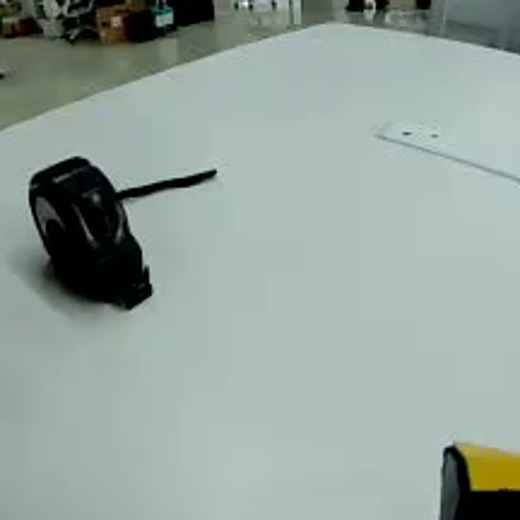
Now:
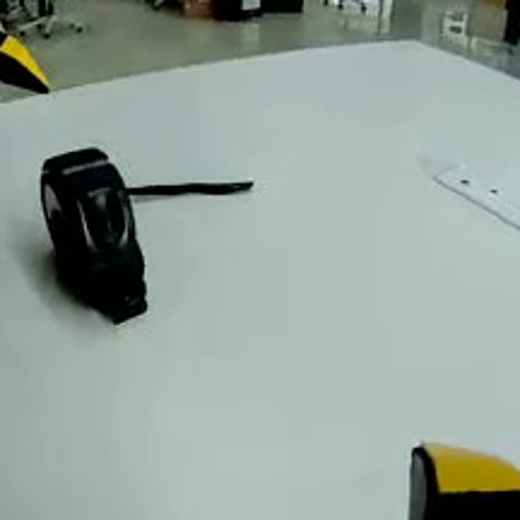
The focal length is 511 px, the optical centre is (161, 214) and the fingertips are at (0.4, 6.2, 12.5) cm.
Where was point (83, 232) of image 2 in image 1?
[83, 231]
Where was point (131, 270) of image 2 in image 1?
[131, 260]
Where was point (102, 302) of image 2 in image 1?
[108, 293]
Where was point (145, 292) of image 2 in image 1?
[148, 277]
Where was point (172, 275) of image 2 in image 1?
[166, 260]
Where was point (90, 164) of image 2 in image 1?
[76, 171]
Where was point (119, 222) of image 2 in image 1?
[114, 217]
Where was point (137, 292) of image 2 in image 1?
[141, 278]
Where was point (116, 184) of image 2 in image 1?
[104, 183]
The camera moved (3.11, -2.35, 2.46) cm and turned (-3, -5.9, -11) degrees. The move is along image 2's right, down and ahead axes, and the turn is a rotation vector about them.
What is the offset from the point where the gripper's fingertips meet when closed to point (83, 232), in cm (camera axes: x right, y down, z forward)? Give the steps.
Same point in image 1: (83, 231)
Lens distortion: small
With the camera's turn undone = (83, 231) rotated by (3, 5.9, 11) degrees = (137, 194)
Disparity in x = 137 - 83 = 54 px
Pixels from centre = 137 - 161 = -24 px
Depth = (focal length * move right - pixels from centre * move ahead) / disparity = (511 * 3.11 - (-24) * 2.46) / 54 = (1589.21 - (-59.04)) / 54 = 1648.25 / 54 = 30.5 cm
Right of the camera = (x - centre x) * depth / focal length = (83 - 161) * 30.5 / 511 = -4.7 cm
Down from the camera = (y - centre y) * depth / focal length = (232 - 214) * 30.5 / 511 = 1.1 cm
Offset = (right, down, depth) - fingertips = (-4.7, 1.1, 30.5) - (0.4, 6.2, 12.5) = (-5.1, -5.1, 18.0) cm
Is that point where the fingertips would close? no
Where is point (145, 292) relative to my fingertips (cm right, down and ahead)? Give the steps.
Same point in image 1: (148, 277)
Lens distortion: small
With the camera's turn undone = (148, 277) rotated by (3, 5.9, 11) degrees = (191, 252)
Disparity in x = 191 - 145 = 46 px
Pixels from centre = 191 - 161 = 30 px
Depth = (focal length * move right - pixels from centre * move ahead) / disparity = (511 * 3.11 - 30 * 2.46) / 46 = (1589.21 - 73.8) / 46 = 1515.41 / 46 = 32.9 cm
Right of the camera = (x - centre x) * depth / focal length = (145 - 161) * 32.9 / 511 = -1.0 cm
Down from the camera = (y - centre y) * depth / focal length = (292 - 214) * 32.9 / 511 = 5.0 cm
Offset = (right, down, depth) - fingertips = (-1.0, 5.0, 32.9) - (0.4, 6.2, 12.5) = (-1.4, -1.2, 20.4) cm
Is that point where the fingertips would close? no
